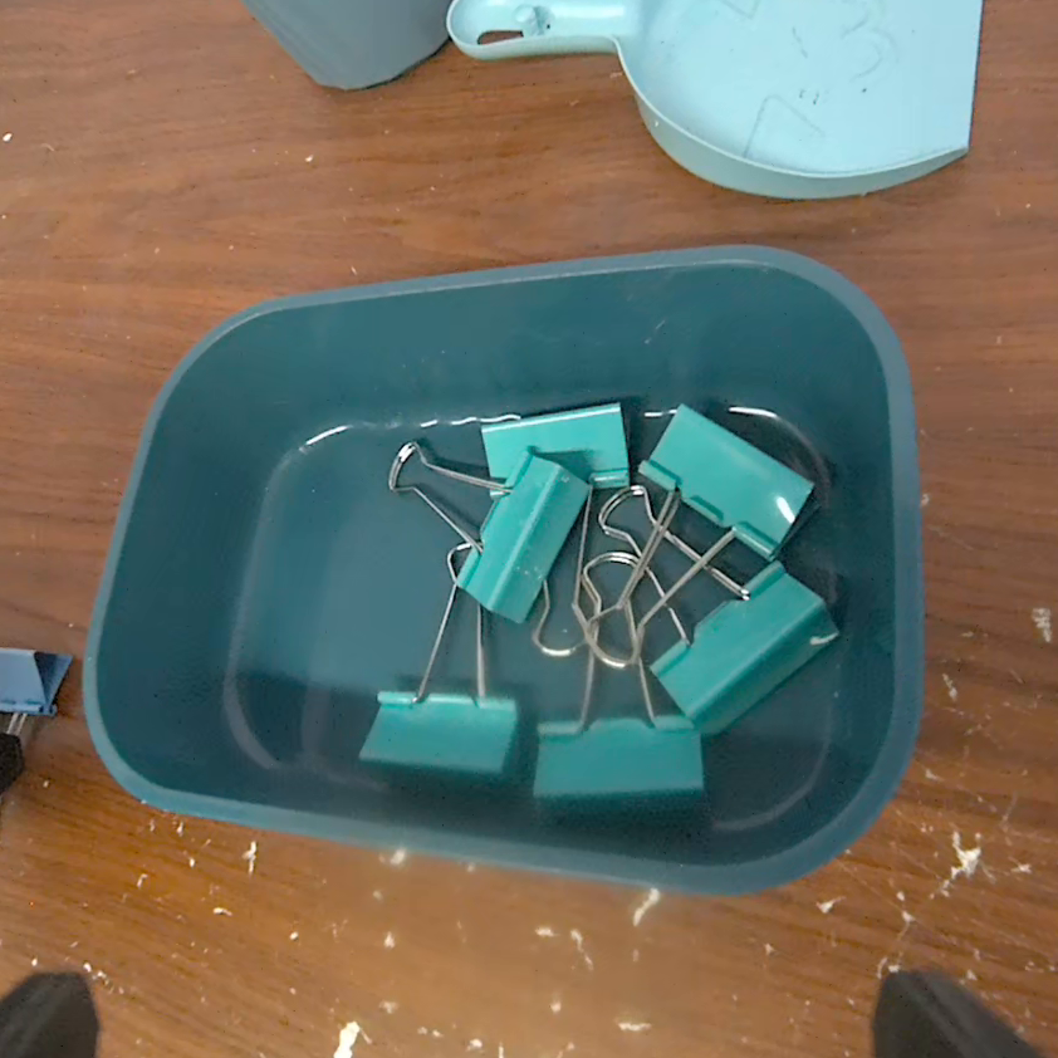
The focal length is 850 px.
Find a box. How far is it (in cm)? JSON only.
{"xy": [890, 515], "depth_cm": 21.4}
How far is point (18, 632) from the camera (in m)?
0.394
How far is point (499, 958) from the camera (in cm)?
26.9
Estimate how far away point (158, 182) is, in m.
0.476
